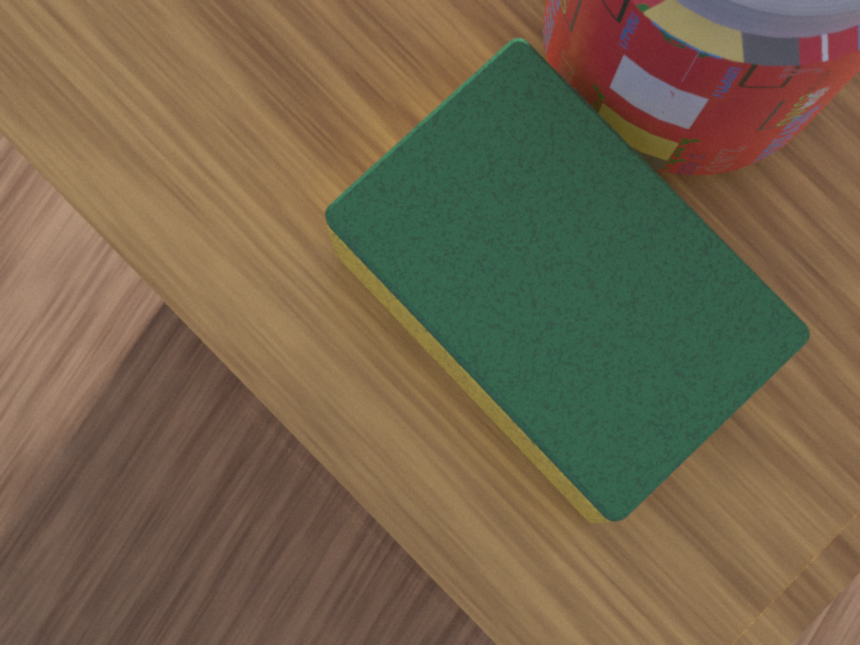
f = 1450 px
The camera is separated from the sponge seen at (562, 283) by 0.30 m.
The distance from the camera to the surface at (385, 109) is 0.35 m.
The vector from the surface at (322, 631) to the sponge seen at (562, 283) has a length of 0.61 m.
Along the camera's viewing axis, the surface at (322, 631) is 0.88 m out.
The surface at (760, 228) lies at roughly 0.34 m from the camera.
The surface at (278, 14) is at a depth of 0.35 m.
